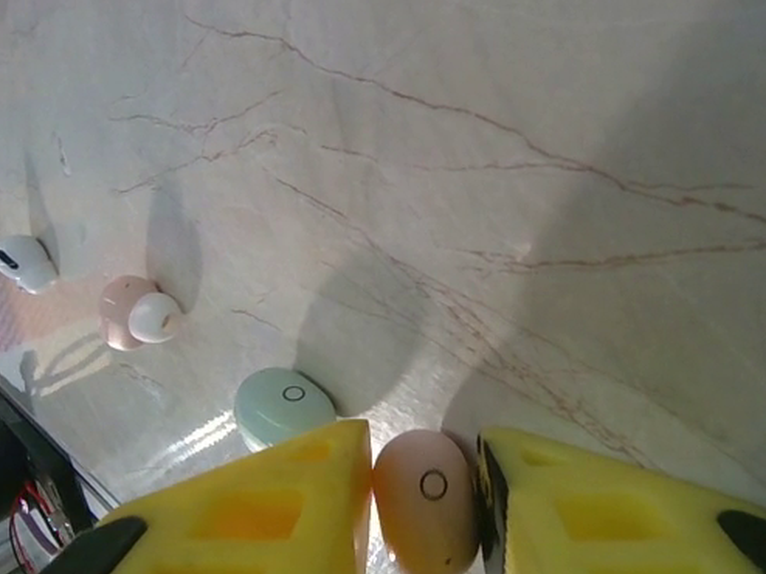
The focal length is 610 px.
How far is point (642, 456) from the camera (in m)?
0.07
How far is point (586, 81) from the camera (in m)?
0.06
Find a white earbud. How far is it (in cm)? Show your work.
Pixel: (19, 258)
Endpoints: (3, 240), (49, 286)
Size in pixels = sqrt((49 - 3)^2 + (286 - 240)^2) = 65 px
True size: about 2.2 cm
Distance from the camera = focal length * true size / size in pixels = 610 * 2.2 / 65 = 20.6 cm
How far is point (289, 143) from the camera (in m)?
0.10
